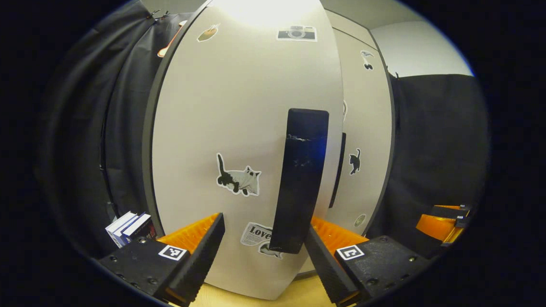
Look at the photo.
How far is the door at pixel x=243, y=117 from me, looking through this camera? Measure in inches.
Around 5.2 inches
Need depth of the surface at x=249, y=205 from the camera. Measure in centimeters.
Around 13.9 centimeters
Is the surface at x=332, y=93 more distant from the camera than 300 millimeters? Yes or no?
No
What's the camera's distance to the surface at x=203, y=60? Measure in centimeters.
Around 12.9 centimeters
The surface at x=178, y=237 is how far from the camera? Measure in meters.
Around 0.081 meters
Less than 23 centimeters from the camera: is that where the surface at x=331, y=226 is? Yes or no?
Yes
